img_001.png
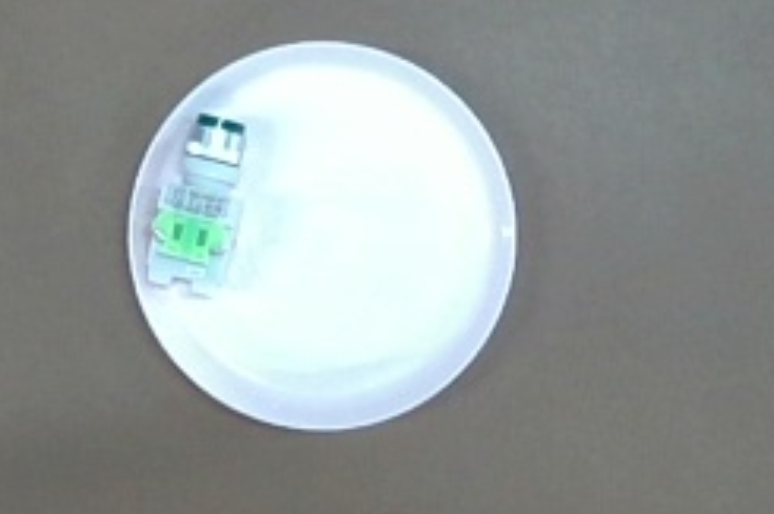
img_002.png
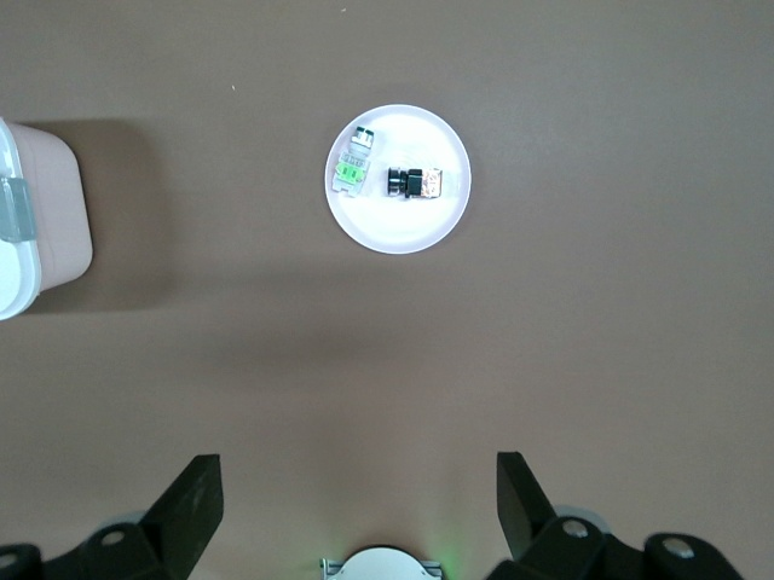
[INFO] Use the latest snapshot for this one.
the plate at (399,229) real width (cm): 19
